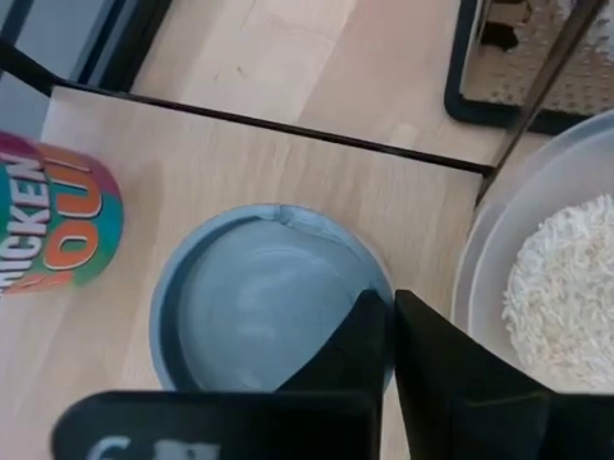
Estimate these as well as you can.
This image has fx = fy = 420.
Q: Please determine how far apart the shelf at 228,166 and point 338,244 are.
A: around 8.0 cm
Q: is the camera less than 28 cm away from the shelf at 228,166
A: yes
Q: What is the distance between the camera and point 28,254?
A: around 15.0 cm
